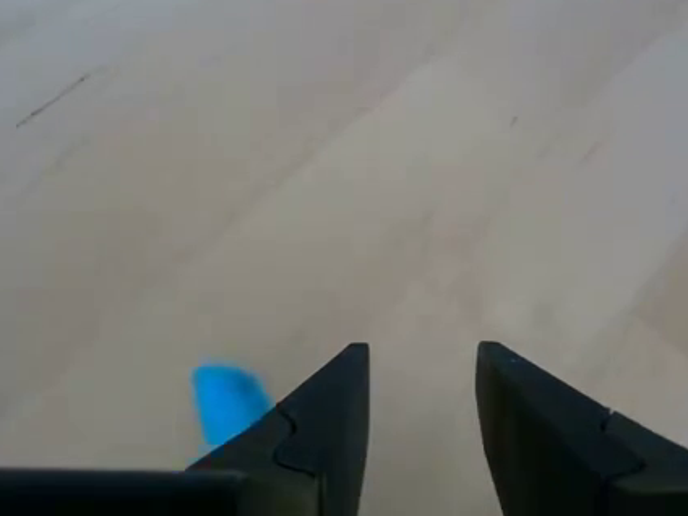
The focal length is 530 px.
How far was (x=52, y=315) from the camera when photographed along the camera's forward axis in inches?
5.08

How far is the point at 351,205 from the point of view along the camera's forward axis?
5.73 inches

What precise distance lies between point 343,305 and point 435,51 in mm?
89

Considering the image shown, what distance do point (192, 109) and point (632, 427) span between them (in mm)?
135

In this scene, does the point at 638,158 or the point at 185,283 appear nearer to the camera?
the point at 185,283

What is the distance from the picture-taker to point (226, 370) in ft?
0.415

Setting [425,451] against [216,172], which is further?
[216,172]

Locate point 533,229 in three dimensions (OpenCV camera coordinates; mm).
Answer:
(53, -8, 147)

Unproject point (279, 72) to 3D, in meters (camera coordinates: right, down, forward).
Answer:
(-0.019, -0.056, 0.160)

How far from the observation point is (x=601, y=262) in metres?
0.145

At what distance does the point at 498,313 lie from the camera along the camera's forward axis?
0.451 feet

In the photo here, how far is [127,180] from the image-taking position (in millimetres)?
143

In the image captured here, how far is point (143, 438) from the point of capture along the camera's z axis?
0.394 feet

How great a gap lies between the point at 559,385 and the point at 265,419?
46 mm

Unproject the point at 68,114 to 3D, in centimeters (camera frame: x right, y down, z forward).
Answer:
(-7.7, -4.0, 15.0)

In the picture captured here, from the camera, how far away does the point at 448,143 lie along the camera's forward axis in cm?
15.5

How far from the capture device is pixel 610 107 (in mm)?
165

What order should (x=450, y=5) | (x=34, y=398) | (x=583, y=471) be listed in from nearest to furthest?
1. (x=583, y=471)
2. (x=34, y=398)
3. (x=450, y=5)

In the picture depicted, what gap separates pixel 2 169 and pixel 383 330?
0.360 feet

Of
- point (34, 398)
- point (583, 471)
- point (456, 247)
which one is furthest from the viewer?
point (456, 247)

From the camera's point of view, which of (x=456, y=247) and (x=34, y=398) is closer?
(x=34, y=398)

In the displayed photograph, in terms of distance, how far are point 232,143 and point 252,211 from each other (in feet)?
0.073

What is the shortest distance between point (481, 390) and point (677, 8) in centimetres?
16.8
